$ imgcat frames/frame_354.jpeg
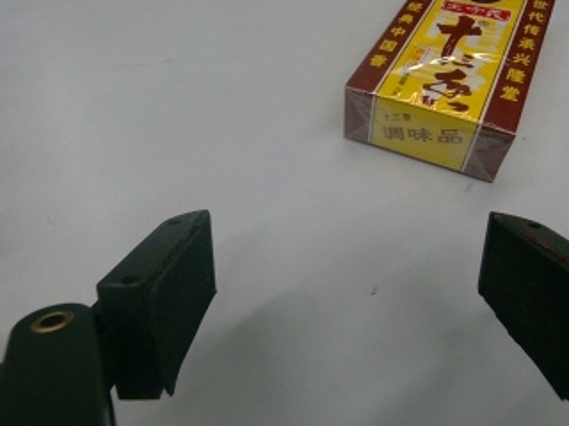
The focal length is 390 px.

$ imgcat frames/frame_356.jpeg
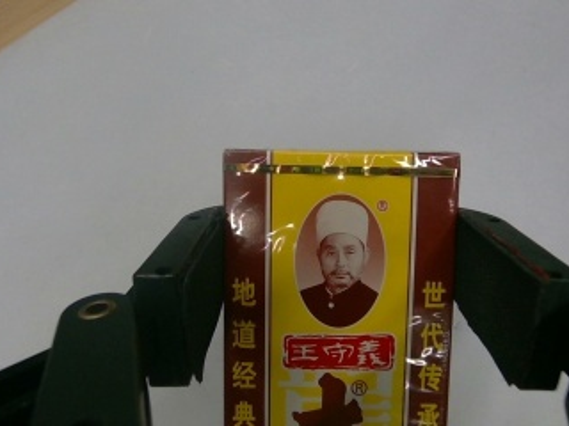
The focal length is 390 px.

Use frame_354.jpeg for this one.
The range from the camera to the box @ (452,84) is 0.130 m.
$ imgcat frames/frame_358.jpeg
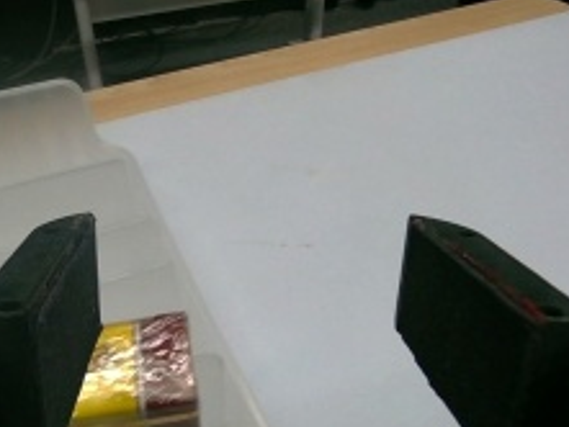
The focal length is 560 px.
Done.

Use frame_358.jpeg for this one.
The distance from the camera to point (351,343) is 0.276 m.
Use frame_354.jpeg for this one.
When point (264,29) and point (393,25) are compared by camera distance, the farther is point (264,29).
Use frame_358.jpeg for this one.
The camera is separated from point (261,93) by 0.454 m.
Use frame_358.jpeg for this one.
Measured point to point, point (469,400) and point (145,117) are 0.378 m apart.
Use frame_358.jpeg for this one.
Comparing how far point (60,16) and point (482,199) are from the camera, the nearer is point (482,199).
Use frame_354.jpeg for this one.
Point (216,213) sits 0.138 m from the camera.
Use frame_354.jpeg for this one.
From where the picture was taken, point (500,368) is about 0.098 m away.
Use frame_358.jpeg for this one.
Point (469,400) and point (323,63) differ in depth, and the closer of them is point (469,400).
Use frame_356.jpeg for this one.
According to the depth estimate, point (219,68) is 0.227 m from the camera.
